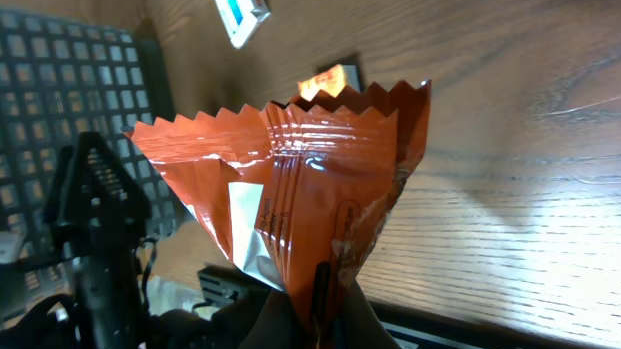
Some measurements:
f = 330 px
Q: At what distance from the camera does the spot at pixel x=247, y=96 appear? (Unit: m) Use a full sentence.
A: The camera sees the spot at pixel x=247, y=96 at a depth of 0.400 meters.
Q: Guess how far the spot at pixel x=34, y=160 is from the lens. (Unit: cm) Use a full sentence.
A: The spot at pixel x=34, y=160 is at a depth of 40.0 centimeters.
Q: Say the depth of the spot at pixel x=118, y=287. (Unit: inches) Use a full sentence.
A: From the lens, the spot at pixel x=118, y=287 is about 11.6 inches away.
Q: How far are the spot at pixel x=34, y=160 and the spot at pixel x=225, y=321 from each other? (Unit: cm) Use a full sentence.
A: The estimated distance from the spot at pixel x=225, y=321 to the spot at pixel x=34, y=160 is 31.1 centimeters.
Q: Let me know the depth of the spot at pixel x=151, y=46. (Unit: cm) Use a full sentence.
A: In this image, the depth of the spot at pixel x=151, y=46 is roughly 52.8 centimeters.
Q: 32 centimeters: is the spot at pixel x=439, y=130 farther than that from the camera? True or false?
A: False
